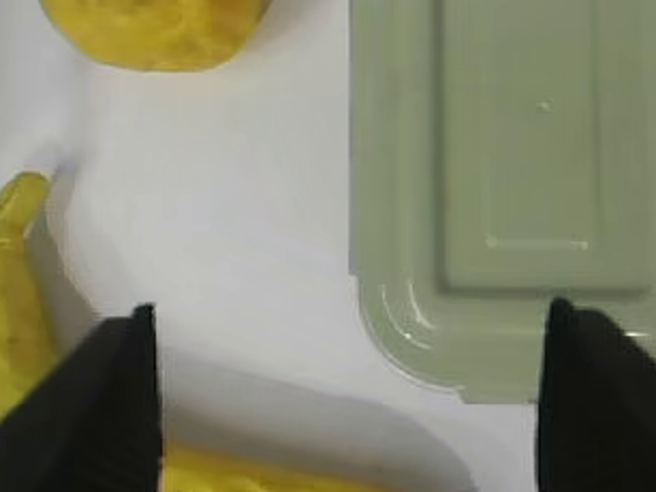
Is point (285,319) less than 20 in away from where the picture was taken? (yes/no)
Yes
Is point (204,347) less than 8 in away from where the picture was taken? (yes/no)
No
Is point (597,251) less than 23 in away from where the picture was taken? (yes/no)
Yes
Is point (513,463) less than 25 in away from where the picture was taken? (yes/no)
Yes
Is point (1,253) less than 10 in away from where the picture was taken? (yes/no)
No
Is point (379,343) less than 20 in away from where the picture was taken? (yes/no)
Yes
